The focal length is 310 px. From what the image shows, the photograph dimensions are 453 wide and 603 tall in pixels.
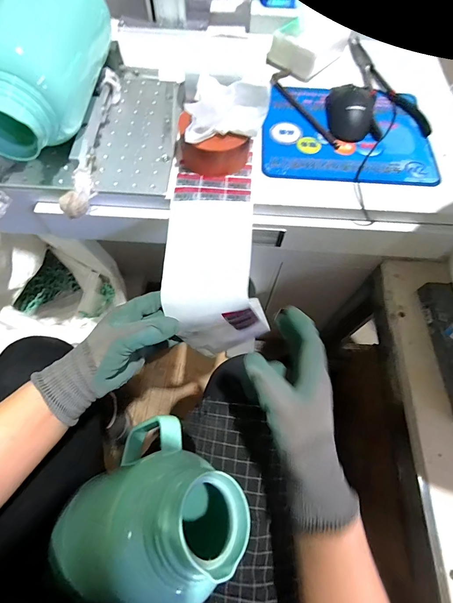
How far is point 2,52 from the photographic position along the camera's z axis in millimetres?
325

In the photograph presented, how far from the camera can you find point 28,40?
1.137 ft

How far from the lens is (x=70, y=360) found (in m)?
0.319

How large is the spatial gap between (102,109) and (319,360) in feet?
1.453

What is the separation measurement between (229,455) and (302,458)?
12.1 centimetres

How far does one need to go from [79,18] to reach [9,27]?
98 mm

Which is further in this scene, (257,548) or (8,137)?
(8,137)

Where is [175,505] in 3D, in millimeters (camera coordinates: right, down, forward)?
(-41, 162, 244)

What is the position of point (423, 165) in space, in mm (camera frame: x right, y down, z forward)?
(285, -197, 444)

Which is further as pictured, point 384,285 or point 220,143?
point 384,285

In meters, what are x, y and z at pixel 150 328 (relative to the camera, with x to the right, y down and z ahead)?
(-0.081, 0.029, 0.327)

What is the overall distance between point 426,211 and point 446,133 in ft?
0.537

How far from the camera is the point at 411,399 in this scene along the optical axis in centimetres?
42.5

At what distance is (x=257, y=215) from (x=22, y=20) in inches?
13.44

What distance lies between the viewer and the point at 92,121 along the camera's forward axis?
420 millimetres

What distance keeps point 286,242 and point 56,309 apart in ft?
2.619

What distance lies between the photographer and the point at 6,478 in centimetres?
28.9

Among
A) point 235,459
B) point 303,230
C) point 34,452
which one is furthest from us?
point 303,230

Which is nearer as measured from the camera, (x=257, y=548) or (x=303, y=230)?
(x=257, y=548)

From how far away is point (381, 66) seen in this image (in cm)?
53.1

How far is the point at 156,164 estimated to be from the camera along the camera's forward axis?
43.0 centimetres

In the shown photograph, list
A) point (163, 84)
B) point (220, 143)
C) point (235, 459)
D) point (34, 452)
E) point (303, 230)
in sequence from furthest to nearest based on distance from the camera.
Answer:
point (163, 84)
point (303, 230)
point (220, 143)
point (235, 459)
point (34, 452)

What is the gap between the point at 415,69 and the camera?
54.1 centimetres
